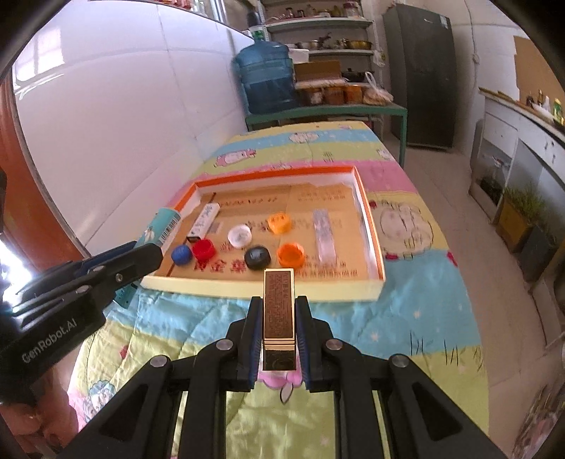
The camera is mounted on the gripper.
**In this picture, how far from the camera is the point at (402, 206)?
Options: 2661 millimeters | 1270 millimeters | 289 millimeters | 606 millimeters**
289 millimeters

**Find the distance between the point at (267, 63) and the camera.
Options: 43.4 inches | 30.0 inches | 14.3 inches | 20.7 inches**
30.0 inches

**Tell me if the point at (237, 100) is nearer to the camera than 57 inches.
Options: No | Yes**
Yes

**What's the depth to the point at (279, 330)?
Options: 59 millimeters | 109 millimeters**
109 millimeters

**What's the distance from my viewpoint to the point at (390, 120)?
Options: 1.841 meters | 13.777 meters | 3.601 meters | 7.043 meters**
1.841 meters

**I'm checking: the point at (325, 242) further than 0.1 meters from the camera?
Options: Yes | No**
Yes

